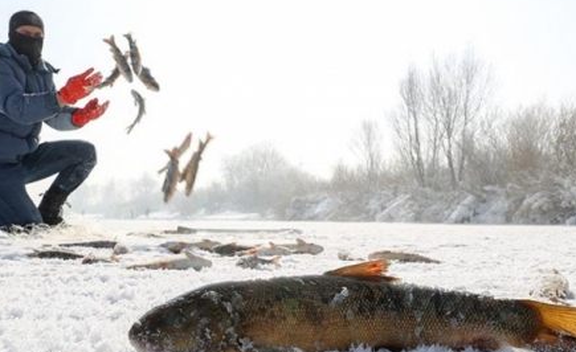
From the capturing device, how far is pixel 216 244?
19.7 feet

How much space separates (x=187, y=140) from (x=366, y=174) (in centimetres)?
3484

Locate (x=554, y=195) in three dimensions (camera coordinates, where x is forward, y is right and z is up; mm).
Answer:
(21594, 8896, -647)

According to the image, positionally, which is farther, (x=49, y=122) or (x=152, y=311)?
(x=49, y=122)

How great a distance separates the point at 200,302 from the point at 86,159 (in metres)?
5.51

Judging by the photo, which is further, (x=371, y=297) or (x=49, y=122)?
(x=49, y=122)

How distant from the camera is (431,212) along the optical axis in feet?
97.4

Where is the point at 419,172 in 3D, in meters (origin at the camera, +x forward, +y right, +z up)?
(37.66, 7.61, 0.18)

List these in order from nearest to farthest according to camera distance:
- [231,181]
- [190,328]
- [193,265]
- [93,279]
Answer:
[190,328] → [93,279] → [193,265] → [231,181]

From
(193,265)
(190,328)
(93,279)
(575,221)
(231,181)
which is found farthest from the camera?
(231,181)

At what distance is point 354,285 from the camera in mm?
2024

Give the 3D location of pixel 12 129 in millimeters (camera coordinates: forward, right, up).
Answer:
(6297, -2643, 448)

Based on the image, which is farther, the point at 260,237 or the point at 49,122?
the point at 260,237

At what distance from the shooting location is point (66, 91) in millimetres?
5539

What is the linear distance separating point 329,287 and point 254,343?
0.29 metres

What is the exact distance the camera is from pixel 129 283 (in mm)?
3382

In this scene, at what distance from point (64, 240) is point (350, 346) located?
471 cm

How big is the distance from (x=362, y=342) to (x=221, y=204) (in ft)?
249

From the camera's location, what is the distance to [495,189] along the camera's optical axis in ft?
87.3

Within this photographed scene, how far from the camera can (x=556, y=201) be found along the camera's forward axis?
21459 mm

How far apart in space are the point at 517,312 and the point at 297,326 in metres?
0.69

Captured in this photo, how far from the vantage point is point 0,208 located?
6445 millimetres

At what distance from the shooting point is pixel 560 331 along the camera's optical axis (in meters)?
1.98
